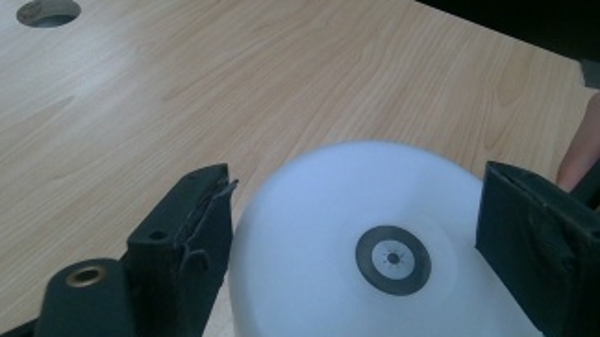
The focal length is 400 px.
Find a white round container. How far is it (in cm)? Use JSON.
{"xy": [375, 306], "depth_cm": 7.9}
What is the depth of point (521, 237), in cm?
7.9
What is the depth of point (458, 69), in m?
0.36
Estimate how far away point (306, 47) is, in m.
0.36
